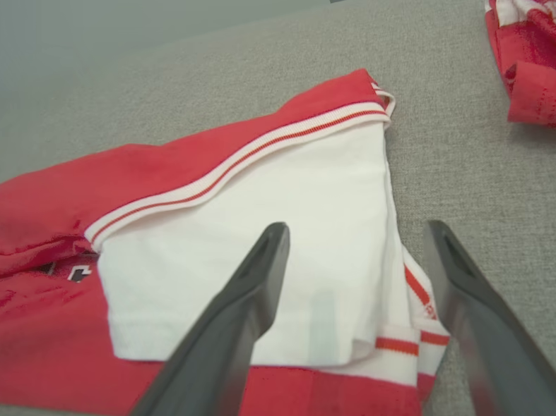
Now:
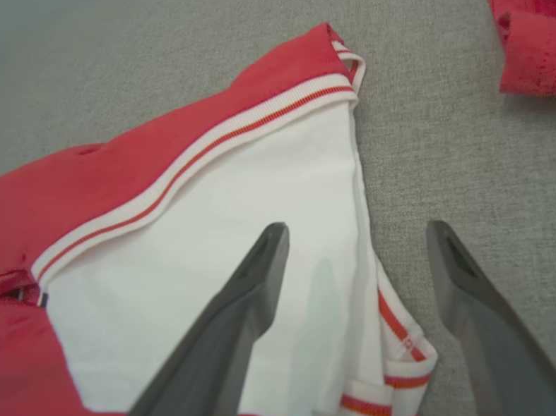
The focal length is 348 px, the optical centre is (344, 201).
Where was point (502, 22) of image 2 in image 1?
[508, 74]
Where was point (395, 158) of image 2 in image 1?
[419, 170]
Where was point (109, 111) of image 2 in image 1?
[163, 126]
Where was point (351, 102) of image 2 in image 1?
[385, 123]
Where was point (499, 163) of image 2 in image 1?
[506, 177]
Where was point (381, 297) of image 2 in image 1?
[407, 270]
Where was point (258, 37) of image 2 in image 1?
[303, 79]
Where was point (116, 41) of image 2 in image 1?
[173, 76]
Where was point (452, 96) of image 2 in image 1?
[467, 128]
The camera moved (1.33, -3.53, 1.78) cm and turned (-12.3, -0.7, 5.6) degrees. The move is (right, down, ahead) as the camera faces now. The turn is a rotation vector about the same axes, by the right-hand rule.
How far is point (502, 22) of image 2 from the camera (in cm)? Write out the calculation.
Match in image 1: (508, 74)
Lens distortion: small
With the camera's turn undone = (508, 74) rotated by (12.3, 0.7, -5.6) degrees = (514, -39)
Parallax in y = -39 - 22 = -61 px
Pixels from centre = -39 - 201 = -240 px
Depth = (focal length * move down - pixels from centre * move ahead) / parallax = (348 * (-3.53) - (-240) * 1.78) / (-61) = (-1228.44 - (-427.2)) / (-61) = -801.24 / (-61) = 13.1 cm
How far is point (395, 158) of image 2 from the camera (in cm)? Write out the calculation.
Match in image 1: (419, 170)
Lens distortion: small
With the camera's turn undone = (419, 170) rotated by (12.3, 0.7, -5.6) degrees = (420, 84)
Parallax in y = 84 - 158 = -74 px
Pixels from centre = 84 - 201 = -117 px
Depth = (focal length * move down - pixels from centre * move ahead) / parallax = (348 * (-3.53) - (-117) * 1.78) / (-74) = (-1228.44 - (-208.26)) / (-74) = -1020.18 / (-74) = 13.8 cm
